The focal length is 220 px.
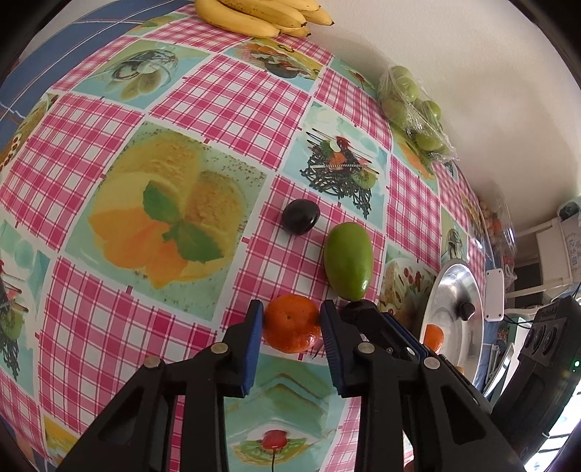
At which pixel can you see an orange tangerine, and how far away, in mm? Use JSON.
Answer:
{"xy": [292, 323], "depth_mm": 118}

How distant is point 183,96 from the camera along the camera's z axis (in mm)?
145

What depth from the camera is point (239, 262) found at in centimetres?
14.2

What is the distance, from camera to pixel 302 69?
0.221 metres

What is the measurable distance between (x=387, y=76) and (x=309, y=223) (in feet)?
1.018

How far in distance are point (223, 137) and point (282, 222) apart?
84 mm

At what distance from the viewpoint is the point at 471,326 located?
0.256m

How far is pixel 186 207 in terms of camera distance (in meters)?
0.133

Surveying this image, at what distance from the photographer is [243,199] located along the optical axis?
0.501 ft

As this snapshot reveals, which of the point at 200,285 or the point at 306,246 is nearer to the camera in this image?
the point at 200,285

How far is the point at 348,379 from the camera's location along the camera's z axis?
66mm

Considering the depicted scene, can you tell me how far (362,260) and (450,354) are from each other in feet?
0.826

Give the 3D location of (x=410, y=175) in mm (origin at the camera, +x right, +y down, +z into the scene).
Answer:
(166, -101, 261)

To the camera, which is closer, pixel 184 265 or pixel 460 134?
pixel 184 265

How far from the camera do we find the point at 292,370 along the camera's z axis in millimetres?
140

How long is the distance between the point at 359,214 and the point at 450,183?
0.318 metres

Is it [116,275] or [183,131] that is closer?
[116,275]

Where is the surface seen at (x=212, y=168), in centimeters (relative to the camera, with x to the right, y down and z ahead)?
(-5.5, -5.9, 14.6)
